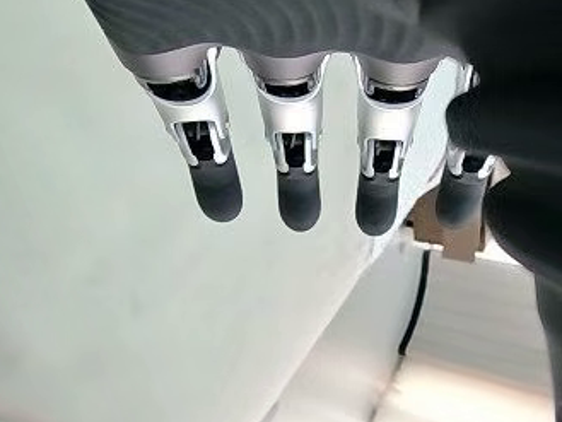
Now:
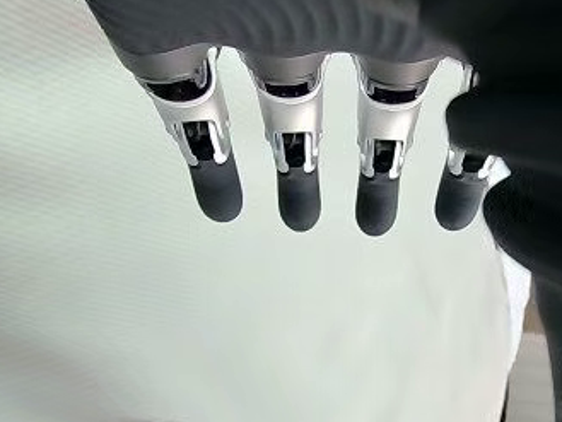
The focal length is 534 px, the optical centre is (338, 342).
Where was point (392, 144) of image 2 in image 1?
on the gripper
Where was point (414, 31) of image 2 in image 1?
on the gripper
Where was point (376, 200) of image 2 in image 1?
on the gripper
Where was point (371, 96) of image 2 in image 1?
on the gripper
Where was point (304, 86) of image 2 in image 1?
on the gripper
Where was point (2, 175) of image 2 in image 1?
out of view
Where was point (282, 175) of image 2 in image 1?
on the gripper
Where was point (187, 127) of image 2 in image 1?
on the gripper
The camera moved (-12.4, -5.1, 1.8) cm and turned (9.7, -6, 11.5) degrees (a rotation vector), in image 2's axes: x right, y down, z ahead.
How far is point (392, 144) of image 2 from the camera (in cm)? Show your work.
In image 1: it moves with the camera, so can't triangulate
Depth ≈ 15.3 cm
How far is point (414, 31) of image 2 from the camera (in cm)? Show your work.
In image 1: it moves with the camera, so can't triangulate
Depth ≈ 7.8 cm
